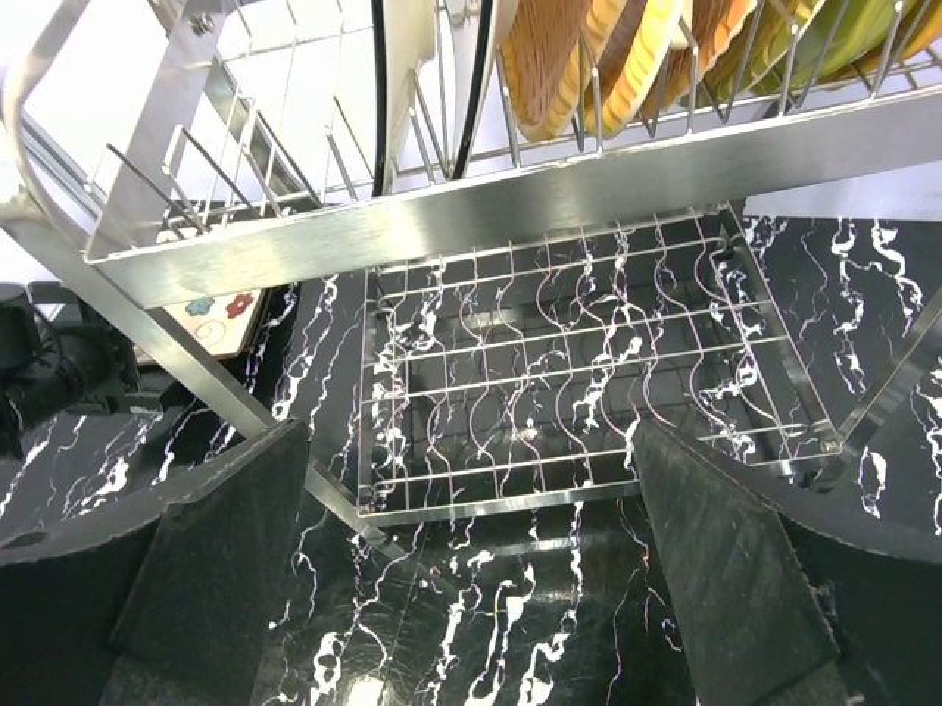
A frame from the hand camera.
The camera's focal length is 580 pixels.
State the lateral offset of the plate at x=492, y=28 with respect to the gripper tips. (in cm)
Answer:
right by 0.7 centimetres
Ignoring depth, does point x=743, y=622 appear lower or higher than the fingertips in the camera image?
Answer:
lower
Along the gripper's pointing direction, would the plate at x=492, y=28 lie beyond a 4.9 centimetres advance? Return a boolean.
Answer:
true
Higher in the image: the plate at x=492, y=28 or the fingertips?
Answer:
the plate at x=492, y=28
